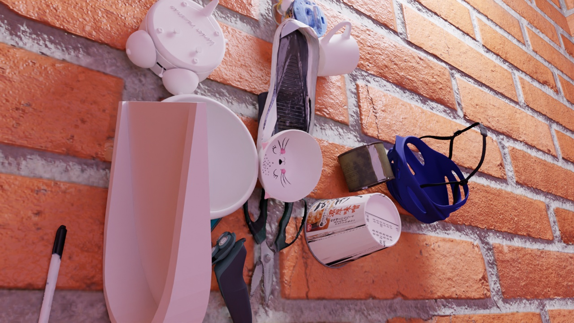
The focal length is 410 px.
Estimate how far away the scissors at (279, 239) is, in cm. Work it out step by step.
Edge pixels: (291, 202), (265, 302)
Real span across the view ~ 16.4 cm
Span in pixels = sqrt((291 - 265)**2 + (302 - 202)**2) = 103 px
Depth = focal length * real span / span in pixels = 410 * 16.4 / 103 = 65.3 cm
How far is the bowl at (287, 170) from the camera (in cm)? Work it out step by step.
Edge pixels: (290, 129), (290, 202)
Real span across the view ~ 11.7 cm
Span in pixels = 202 - 129 = 73 px
Depth = focal length * real span / span in pixels = 410 * 11.7 / 73 = 65.7 cm
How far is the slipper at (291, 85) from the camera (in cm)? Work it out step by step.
Edge pixels: (280, 24), (259, 152)
Real span across the view ~ 22.5 cm
Span in pixels = sqrt((280 - 259)**2 + (152 - 24)**2) = 130 px
Depth = focal length * real span / span in pixels = 410 * 22.5 / 130 = 71.0 cm
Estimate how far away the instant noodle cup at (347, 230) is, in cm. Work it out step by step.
Edge pixels: (305, 230), (401, 230)
Real span across the view ~ 16.1 cm
Span in pixels = 401 - 305 = 96 px
Depth = focal length * real span / span in pixels = 410 * 16.1 / 96 = 68.8 cm
